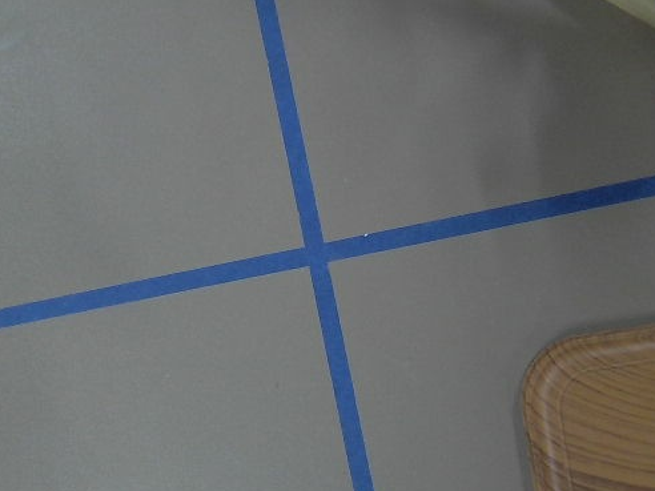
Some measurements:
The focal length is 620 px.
estimated depth of the surface at (614, 72): 12.1 inches
3D distance between the surface at (533, 441) and the surface at (614, 72): 7.4 inches
the surface at (457, 33) → the surface at (119, 288) length: 8.6 inches
